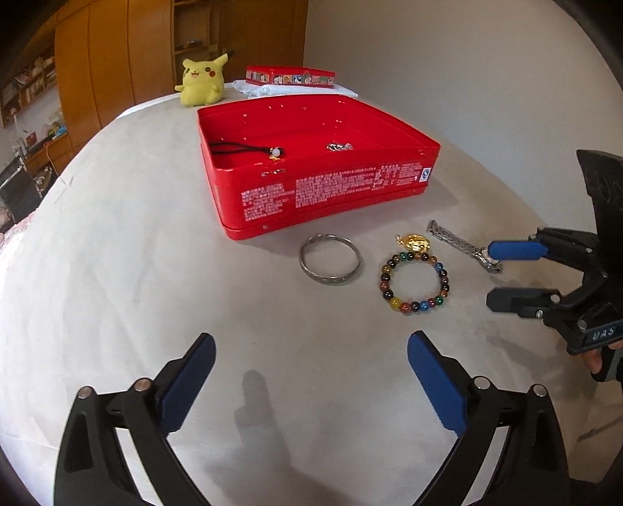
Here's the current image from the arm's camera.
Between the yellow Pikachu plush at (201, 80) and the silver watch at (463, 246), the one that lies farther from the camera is the yellow Pikachu plush.
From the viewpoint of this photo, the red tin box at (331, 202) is 211 millimeters away.
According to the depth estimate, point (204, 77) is 430 millimeters from the camera.
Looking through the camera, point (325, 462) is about 97 millimeters away.
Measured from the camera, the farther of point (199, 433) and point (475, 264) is point (475, 264).
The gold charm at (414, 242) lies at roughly 203 millimeters from the camera.
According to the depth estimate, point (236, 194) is 160 millimeters from the camera.
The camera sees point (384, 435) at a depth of 108 millimeters.
